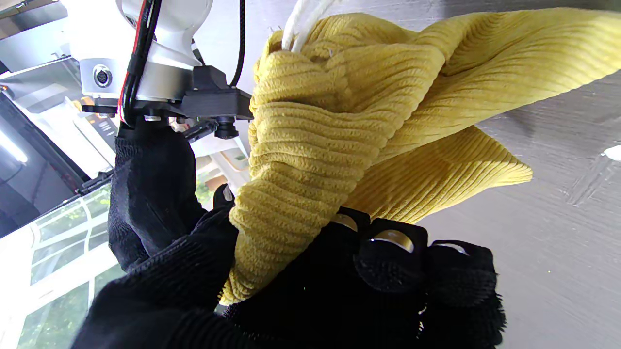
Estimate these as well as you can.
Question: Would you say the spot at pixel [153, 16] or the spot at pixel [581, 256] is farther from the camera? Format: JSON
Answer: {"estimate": "spot at pixel [581, 256]"}

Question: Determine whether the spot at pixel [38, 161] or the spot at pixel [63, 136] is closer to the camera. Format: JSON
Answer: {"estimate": "spot at pixel [63, 136]"}

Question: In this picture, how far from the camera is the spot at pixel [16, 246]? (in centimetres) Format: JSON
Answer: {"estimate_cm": 86.7}

